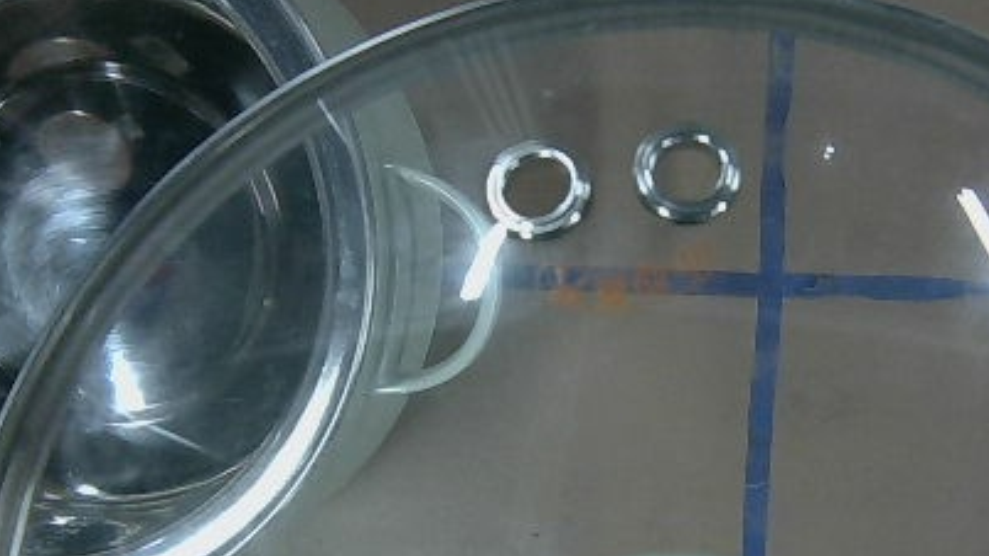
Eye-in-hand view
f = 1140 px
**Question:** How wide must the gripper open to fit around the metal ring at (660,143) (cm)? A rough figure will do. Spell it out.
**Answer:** Four centimetres.

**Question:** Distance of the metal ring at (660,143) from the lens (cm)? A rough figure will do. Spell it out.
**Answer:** Forty-four centimetres.

